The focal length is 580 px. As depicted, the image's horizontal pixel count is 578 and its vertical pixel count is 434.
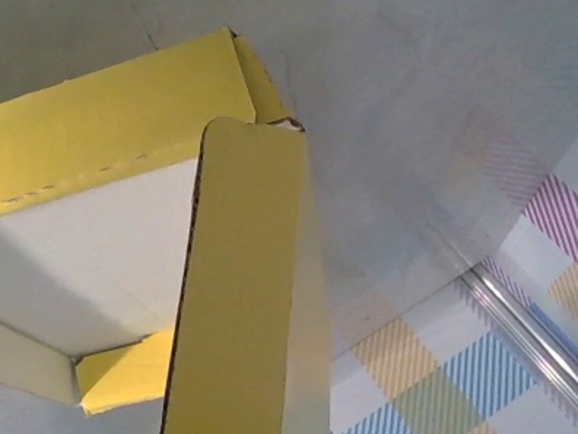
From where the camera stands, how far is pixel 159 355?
0.978 feet

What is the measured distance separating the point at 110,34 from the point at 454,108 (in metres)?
0.24

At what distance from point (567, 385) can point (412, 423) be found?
0.20 meters

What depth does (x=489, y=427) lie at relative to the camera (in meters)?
0.76

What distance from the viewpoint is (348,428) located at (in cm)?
75.8

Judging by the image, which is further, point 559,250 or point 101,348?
point 559,250

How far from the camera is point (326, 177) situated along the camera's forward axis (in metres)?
0.32

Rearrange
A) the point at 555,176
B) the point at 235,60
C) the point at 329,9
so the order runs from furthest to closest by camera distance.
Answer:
the point at 555,176, the point at 329,9, the point at 235,60

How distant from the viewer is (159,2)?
0.17 meters

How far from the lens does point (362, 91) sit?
11.03 inches

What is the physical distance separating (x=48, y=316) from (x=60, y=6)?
14.2 centimetres

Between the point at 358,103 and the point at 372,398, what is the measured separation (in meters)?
0.58

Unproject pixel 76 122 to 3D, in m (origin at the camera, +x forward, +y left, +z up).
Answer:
(0.119, 0.045, 0.020)

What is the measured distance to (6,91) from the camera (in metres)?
0.16

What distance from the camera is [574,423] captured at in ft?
2.51

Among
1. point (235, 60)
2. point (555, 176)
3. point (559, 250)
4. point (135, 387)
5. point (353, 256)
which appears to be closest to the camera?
point (235, 60)

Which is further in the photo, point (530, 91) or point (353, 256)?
point (353, 256)

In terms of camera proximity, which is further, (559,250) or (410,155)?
(559,250)

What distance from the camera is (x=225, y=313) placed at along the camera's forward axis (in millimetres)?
96

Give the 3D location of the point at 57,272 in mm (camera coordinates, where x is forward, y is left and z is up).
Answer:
(209, 88, -21)

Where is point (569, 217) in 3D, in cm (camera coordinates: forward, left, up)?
(64.3, -29.6, -0.1)

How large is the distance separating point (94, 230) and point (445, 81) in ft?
0.71

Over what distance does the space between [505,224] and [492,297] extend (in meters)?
0.16
